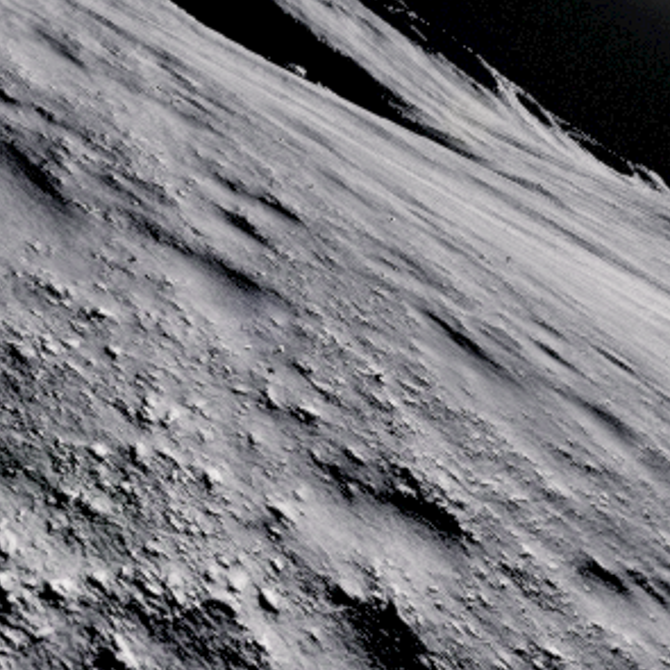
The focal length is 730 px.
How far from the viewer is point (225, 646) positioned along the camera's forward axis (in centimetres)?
286

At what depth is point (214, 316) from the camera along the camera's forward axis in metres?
4.86

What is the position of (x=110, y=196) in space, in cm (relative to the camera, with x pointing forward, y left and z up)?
(552, 170, 108)

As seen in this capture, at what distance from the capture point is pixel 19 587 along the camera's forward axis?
2615mm

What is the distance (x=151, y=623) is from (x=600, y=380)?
7.01 meters

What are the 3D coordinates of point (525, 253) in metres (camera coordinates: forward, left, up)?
(15.37, -4.13, 1.80)

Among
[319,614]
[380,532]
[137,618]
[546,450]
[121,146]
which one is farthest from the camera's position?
[121,146]

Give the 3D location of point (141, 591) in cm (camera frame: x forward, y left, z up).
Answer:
(286, 68, -89)

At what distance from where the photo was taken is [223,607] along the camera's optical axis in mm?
2998

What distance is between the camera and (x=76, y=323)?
3.98 meters

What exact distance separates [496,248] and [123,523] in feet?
36.4

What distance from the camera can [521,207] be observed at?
5366 cm

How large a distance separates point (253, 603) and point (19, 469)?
104cm

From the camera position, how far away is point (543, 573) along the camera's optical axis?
4397 mm

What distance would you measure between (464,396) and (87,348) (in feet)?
10.4

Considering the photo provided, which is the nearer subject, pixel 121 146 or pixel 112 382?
pixel 112 382

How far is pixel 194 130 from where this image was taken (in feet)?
27.3

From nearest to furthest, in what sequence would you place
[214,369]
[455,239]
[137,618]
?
[137,618], [214,369], [455,239]

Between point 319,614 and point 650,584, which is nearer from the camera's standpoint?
point 319,614

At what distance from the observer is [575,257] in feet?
132

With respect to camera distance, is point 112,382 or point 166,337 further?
point 166,337

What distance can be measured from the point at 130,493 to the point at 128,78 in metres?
7.09

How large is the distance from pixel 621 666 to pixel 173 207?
14.5 feet
